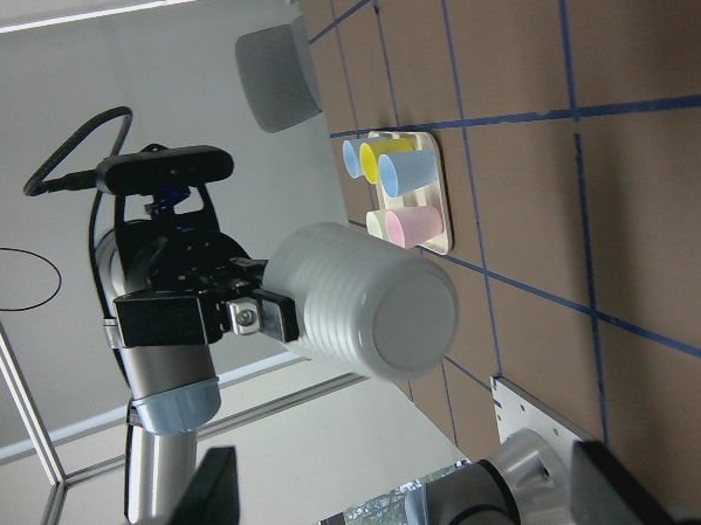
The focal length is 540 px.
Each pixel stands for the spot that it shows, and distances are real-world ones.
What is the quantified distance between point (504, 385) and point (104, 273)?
27.01 inches

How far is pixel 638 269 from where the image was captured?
1.833 feet

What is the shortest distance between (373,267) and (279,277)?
0.185 feet

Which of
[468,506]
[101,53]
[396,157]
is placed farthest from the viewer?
[101,53]

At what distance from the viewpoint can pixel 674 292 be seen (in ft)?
1.71

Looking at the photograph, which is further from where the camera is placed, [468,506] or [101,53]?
[101,53]

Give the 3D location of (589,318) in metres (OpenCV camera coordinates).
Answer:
(0.290, 0.068, 0.656)

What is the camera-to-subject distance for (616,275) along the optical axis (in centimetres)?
59.0

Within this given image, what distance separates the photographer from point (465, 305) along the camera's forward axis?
973 mm

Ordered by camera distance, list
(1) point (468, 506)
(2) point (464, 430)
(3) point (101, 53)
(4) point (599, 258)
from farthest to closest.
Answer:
(3) point (101, 53)
(2) point (464, 430)
(1) point (468, 506)
(4) point (599, 258)

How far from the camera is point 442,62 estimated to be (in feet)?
2.64

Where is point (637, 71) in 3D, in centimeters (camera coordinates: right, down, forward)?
(26.1, -17.4, 48.9)

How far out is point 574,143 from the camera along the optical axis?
1.945 ft

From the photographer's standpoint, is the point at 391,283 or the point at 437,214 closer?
the point at 391,283

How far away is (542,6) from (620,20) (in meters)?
0.11

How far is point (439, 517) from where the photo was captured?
0.71 meters

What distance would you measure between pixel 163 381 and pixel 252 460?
1483mm

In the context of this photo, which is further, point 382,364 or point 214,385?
point 214,385

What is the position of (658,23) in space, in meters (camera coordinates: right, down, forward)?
(0.262, -0.203, 0.455)

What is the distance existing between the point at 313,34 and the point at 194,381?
3.599ft

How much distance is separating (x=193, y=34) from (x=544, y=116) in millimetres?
1908

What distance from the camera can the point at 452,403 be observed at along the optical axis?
1.17 meters

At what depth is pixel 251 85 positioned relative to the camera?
2.04 meters
